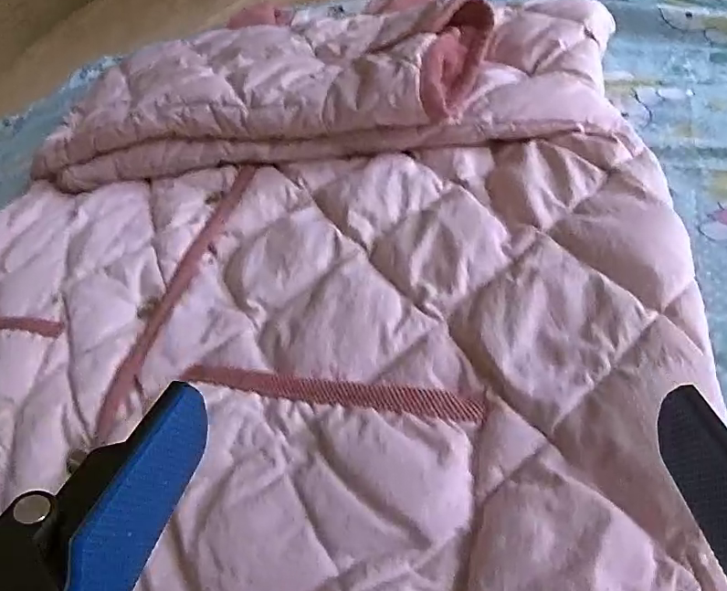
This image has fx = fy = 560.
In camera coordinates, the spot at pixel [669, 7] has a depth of 42.3 centimeters.
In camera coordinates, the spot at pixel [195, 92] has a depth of 36.9 centimeters.
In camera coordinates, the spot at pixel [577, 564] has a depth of 15.4 centimeters.
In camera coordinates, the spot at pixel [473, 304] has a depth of 23.8 centimeters.
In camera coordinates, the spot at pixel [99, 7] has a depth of 123.9 centimeters.
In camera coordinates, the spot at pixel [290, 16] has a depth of 56.2 centimeters.
